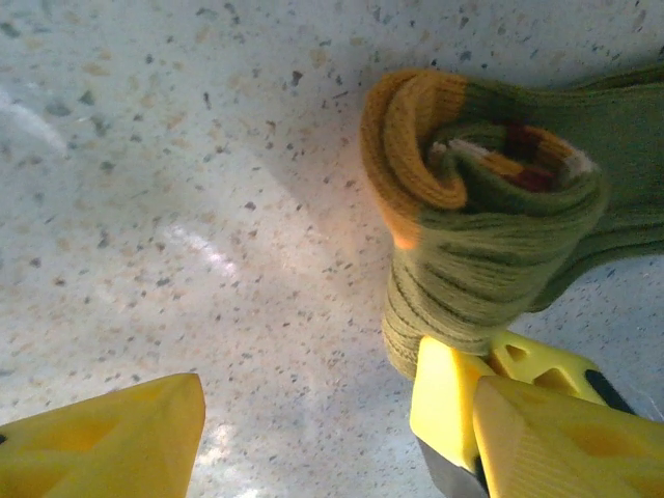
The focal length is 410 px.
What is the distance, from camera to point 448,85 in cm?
9.9

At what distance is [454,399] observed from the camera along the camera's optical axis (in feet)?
0.38

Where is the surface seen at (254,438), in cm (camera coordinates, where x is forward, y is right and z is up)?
(19.0, -3.6, -9.0)

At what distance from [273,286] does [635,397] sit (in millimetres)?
371

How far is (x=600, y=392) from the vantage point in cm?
11.8

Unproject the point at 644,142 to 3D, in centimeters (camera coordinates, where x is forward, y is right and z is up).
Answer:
(12.6, 9.9, 3.3)

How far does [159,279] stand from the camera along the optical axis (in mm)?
116

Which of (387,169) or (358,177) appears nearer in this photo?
(387,169)

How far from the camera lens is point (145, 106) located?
0.09m

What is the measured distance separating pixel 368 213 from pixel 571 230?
0.181ft

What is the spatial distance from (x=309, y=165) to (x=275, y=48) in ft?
0.10

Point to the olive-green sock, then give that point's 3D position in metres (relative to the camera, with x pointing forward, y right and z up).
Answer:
(488,208), at (0.093, 0.036, 0.009)

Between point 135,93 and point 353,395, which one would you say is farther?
point 353,395

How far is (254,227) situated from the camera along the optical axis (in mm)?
115

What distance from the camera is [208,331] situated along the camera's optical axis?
0.445 feet

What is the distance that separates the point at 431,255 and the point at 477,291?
0.55 inches

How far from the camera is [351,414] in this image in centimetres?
20.4

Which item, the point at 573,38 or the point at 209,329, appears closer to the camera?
the point at 573,38
